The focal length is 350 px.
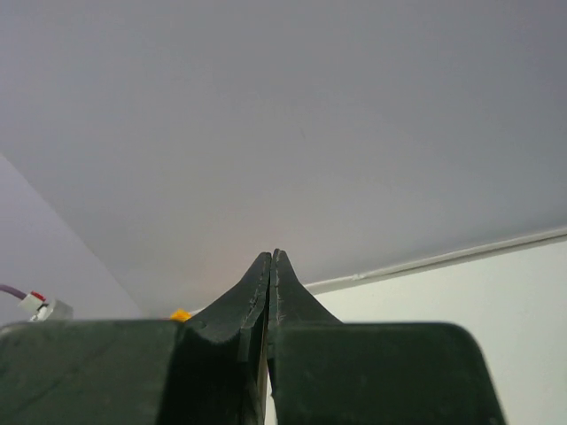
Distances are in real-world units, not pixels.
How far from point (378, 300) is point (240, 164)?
372 mm

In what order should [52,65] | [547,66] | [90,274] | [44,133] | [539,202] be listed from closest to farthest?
[547,66]
[539,202]
[52,65]
[44,133]
[90,274]

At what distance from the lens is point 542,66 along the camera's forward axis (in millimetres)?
491

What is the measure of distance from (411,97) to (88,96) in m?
0.60

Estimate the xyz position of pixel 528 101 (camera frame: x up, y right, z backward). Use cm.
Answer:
(17.0, 36.4, -51.8)

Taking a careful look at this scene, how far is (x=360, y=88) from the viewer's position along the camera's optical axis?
1.850ft

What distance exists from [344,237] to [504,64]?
40.1 cm

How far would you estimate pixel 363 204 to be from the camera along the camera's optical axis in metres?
0.68

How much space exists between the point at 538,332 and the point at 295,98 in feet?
1.64

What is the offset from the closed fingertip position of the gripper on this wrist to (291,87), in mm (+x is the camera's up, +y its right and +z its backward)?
(234, 15, -437)

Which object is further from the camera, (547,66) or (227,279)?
(227,279)

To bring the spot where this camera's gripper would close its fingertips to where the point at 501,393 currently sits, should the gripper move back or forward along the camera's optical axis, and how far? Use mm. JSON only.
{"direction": "forward", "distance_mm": 277}

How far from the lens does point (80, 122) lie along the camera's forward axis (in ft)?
2.36

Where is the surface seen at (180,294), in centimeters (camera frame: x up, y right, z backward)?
(-21.7, -28.7, -95.5)

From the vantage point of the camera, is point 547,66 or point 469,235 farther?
point 469,235

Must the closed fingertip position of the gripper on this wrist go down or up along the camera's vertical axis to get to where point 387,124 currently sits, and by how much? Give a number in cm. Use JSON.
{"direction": "up", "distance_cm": 17.1}

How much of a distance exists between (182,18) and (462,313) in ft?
2.13

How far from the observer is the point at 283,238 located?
2.511ft

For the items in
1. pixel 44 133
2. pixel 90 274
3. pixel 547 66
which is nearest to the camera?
pixel 547 66

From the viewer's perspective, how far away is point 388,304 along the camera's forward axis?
0.64 metres

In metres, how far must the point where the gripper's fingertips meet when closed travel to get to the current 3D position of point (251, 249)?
0.66

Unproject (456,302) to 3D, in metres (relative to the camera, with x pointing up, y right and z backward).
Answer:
(-0.144, 0.282, -0.571)

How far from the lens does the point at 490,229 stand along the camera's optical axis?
2.114 ft

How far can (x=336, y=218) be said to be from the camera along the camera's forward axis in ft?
2.32

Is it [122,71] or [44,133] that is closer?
[122,71]

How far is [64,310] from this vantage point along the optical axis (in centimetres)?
38.5

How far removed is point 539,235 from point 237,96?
1.918 ft
